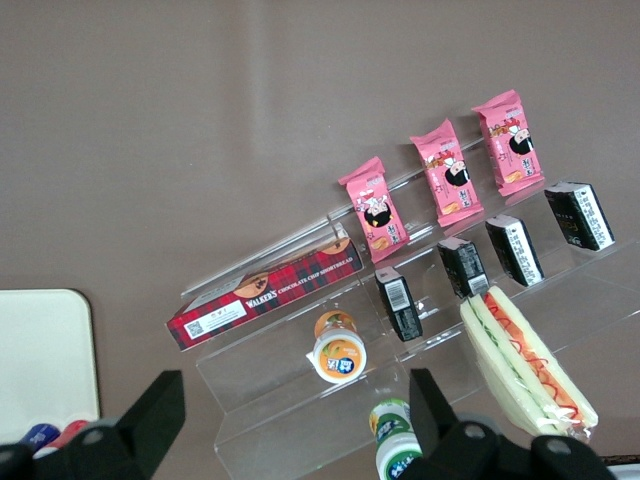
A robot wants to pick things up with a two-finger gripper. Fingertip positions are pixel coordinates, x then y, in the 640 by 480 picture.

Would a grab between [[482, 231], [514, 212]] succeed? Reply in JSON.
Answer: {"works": true}

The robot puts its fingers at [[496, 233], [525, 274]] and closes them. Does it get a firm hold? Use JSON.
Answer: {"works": false, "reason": "too_narrow"}

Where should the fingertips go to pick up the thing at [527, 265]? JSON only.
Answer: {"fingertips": [[487, 266], [534, 242]]}

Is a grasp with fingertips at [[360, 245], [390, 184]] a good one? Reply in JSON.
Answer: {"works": false, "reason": "blocked"}

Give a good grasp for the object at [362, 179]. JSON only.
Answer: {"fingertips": [[342, 203], [405, 221]]}

